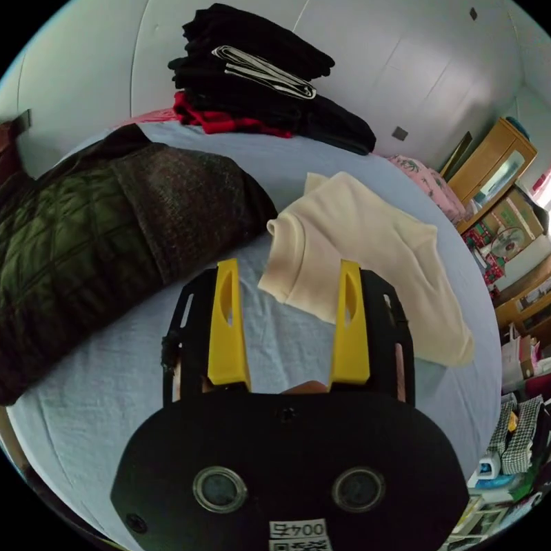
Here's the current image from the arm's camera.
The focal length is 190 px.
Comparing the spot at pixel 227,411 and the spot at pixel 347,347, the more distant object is the spot at pixel 347,347.
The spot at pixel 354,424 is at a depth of 41 millimeters.
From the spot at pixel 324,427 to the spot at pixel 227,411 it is 28 millimeters.
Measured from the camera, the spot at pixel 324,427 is 42 millimeters away.
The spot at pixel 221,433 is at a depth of 42 millimeters.
